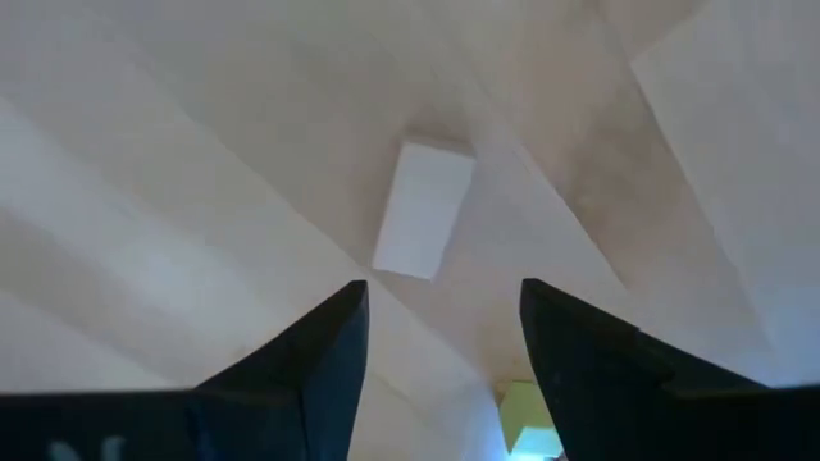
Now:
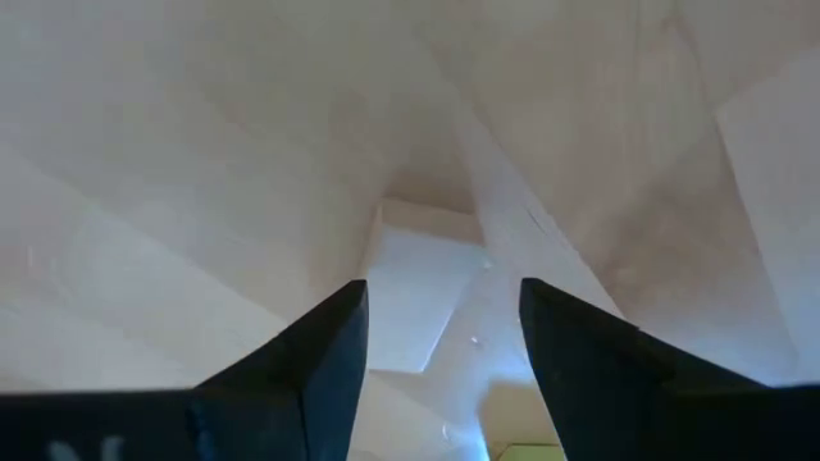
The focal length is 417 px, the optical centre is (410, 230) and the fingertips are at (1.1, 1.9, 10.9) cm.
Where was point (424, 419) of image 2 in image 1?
[433, 347]
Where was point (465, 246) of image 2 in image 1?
[464, 170]
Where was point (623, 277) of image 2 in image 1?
[585, 203]
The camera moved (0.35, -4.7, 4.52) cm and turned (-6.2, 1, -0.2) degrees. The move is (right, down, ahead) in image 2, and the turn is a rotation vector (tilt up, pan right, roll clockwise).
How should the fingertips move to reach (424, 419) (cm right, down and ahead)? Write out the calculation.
In image 1: (433, 347)
Lens distortion: small
With the camera's turn undone = (433, 347) rotated by (6.2, -1, 0.2) degrees = (425, 300)
Shift in y = 300 - 419 = -119 px
Pixels from centre = 300 - 230 = 70 px
Depth = (focal length · move down - pixels from centre · move ahead) / shift = (417 · (-4.7) - 70 · 4.52) / (-119) = (-1959.9 - 316.4) / (-119) = -2276.3 / (-119) = 19.1 cm
Right of the camera = (x - centre x) · depth / focal length = (424 - 410) · 19.1 / 417 = 0.6 cm
Down from the camera = (y - centre y) · depth / focal length = (419 - 230) · 19.1 / 417 = 8.7 cm
Offset = (right, down, depth) - fingertips = (0.6, 8.7, 19.1) - (1.1, 1.9, 10.9) = (-0.5, 6.8, 8.2) cm
Between the fingers? no
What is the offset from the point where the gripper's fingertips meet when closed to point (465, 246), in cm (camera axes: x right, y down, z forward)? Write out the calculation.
In image 1: (464, 170)
Lens distortion: small
With the camera's turn undone = (464, 170) rotated by (6.2, -1, 0.2) degrees = (458, 123)
Shift in y = 123 - 246 = -123 px
Pixels from centre = 123 - 230 = -107 px
Depth = (focal length · move down - pixels from centre · move ahead) / shift = (417 · (-4.7) - (-107) · 4.52) / (-123) = (-1959.9 - (-483.64)) / (-123) = -1476.26 / (-123) = 12.0 cm
Right of the camera = (x - centre x) · depth / focal length = (465 - 410) · 12.0 / 417 = 1.6 cm
Down from the camera = (y - centre y) · depth / focal length = (246 - 230) · 12.0 / 417 = 0.5 cm
Offset = (right, down, depth) - fingertips = (1.6, 0.5, 12.0) - (1.1, 1.9, 10.9) = (0.5, -1.4, 1.1) cm
Between the fingers? no
